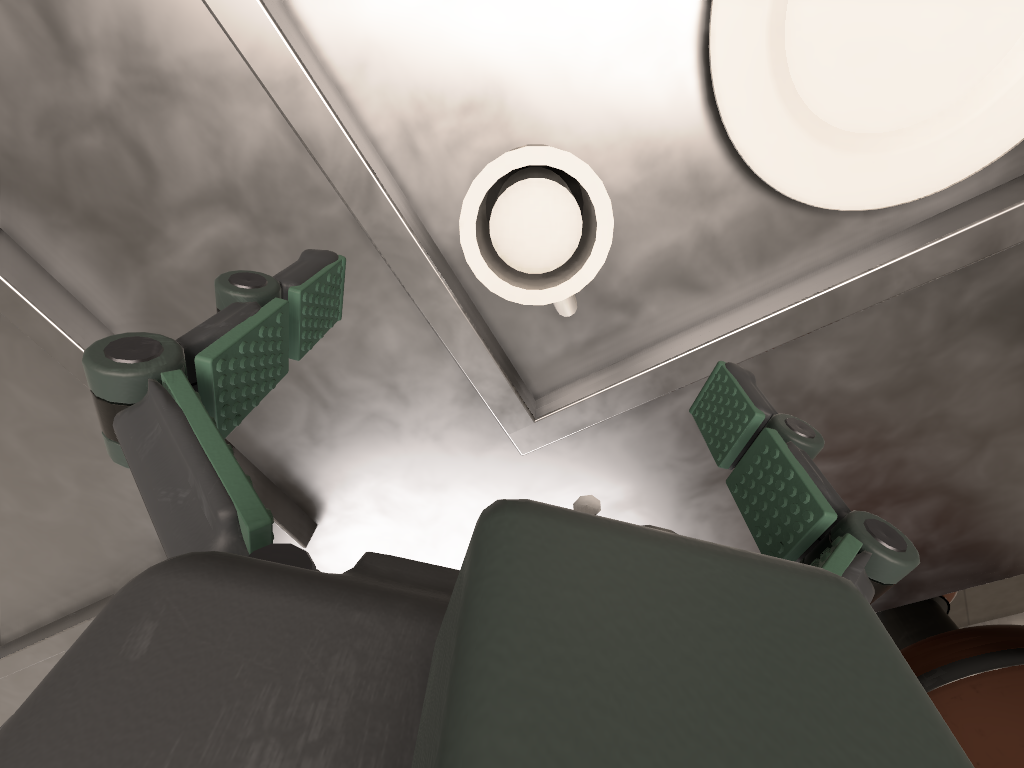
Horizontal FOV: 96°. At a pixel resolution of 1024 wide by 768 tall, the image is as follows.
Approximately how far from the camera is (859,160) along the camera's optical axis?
13.02 inches

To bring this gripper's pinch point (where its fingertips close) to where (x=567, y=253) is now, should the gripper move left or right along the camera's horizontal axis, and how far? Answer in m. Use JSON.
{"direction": "right", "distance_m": 0.030}

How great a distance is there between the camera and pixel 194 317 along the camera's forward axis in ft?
1.39

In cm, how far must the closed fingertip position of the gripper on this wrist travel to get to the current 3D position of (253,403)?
9.3

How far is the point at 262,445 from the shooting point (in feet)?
1.63

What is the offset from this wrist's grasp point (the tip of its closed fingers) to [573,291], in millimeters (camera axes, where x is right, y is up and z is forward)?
(34, 44, 134)

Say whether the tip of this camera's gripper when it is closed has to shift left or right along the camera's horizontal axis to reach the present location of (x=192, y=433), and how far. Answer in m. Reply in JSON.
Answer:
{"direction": "left", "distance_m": 0.062}

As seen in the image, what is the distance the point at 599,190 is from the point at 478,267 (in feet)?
0.29

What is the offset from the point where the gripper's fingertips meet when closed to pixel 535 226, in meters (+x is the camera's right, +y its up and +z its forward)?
(0.008, 0.084, 0.125)

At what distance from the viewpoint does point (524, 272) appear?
31.1 cm

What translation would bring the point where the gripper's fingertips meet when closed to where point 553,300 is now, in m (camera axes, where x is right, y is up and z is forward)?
(0.021, 0.039, 0.137)

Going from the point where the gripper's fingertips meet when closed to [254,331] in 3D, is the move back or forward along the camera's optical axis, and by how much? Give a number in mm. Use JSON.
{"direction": "back", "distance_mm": 61}

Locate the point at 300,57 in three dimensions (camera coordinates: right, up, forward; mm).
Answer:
(-135, 209, 294)

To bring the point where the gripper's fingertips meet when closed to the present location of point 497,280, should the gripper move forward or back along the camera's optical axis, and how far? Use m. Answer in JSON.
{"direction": "forward", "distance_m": 0.133}

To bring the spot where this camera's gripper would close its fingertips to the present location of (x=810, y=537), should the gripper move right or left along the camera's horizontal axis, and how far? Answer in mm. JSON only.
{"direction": "right", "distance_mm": 67}

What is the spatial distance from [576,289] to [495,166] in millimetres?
90

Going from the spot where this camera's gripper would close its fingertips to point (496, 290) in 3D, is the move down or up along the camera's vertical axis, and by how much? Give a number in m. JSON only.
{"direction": "up", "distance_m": 0.045}

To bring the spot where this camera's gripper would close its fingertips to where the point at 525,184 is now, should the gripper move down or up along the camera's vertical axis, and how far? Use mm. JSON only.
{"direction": "up", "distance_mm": 106}

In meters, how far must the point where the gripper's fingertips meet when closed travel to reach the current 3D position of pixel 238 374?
0.10

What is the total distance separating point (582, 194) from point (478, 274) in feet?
0.37
